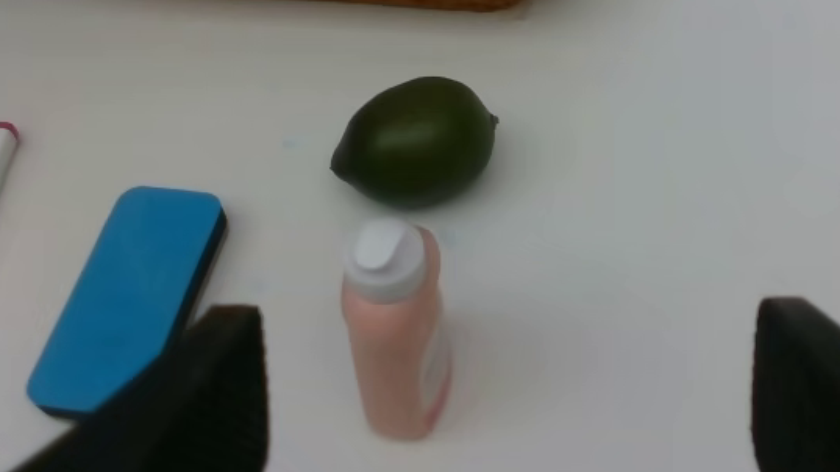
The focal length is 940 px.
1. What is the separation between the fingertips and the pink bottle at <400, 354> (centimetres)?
21.0 cm
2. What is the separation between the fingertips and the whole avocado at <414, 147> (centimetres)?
30.3 cm
